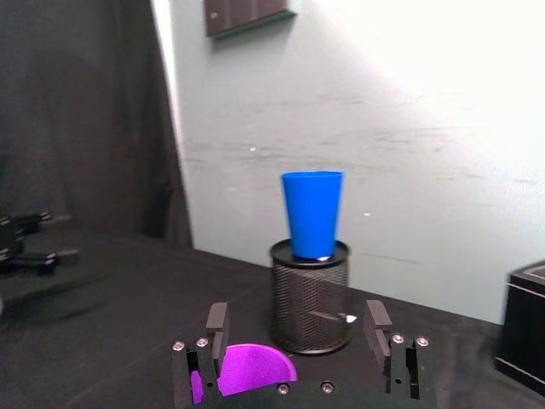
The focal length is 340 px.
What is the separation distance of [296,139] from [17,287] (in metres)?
0.607

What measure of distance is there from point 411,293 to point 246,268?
370 millimetres

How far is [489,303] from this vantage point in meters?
0.610

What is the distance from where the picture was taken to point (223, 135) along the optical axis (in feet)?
3.128

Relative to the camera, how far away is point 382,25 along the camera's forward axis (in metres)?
0.631

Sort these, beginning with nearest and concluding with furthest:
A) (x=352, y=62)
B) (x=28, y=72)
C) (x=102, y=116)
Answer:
(x=352, y=62), (x=28, y=72), (x=102, y=116)

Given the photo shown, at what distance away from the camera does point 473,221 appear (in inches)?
23.60

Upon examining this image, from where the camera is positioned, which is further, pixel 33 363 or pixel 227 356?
pixel 33 363

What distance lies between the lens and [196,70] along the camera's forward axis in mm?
970

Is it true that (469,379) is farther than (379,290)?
No

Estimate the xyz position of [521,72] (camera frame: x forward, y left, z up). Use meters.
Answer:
(0.517, -0.388, 0.208)

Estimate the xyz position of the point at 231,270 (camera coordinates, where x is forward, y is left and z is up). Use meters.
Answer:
(0.553, 0.067, -0.108)

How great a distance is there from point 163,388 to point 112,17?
913mm

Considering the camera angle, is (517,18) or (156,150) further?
(156,150)

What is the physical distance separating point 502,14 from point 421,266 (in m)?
0.453

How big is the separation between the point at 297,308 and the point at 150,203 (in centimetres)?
79.3

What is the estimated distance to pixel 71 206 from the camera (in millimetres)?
840

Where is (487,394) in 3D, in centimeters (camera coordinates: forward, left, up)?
(27.3, -17.7, -15.5)

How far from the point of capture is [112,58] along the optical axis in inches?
34.28

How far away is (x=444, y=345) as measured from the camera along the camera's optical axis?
33.8 centimetres

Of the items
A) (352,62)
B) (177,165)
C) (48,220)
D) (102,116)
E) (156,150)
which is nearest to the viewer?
(48,220)

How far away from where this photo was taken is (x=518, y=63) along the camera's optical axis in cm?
51.8

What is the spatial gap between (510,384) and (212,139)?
86.9cm
